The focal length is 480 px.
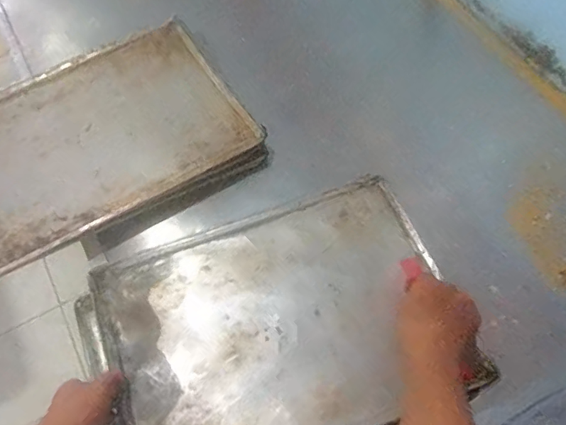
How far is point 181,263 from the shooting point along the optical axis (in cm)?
68.1

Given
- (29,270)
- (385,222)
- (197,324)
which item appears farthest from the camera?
(29,270)

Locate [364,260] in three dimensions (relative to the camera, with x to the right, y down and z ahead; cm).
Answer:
(11.4, 7.0, 68.7)

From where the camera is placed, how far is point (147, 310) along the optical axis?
2.115ft

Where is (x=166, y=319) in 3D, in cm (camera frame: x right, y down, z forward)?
(-15.9, 14.6, 63.9)

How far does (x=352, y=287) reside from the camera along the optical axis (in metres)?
0.666

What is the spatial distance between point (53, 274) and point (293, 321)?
1421 millimetres

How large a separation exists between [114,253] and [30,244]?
0.114m

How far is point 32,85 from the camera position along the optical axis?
81.9 centimetres

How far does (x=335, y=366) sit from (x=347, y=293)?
0.104 metres

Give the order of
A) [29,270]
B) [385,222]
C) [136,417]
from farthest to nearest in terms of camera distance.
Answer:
[29,270], [385,222], [136,417]

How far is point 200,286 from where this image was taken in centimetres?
66.4

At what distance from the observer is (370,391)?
1.880 ft

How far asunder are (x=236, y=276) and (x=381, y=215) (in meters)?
0.232

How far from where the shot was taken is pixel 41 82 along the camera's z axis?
0.824 m

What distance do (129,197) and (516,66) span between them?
70.3cm

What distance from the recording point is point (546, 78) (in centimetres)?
86.7

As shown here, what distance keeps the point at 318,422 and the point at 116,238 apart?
38.7 centimetres

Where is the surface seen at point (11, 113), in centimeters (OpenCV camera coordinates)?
(-45.0, -16.2, 79.5)

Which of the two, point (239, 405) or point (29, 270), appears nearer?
point (239, 405)

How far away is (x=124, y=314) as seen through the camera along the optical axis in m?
0.638

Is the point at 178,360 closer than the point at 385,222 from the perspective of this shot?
Yes
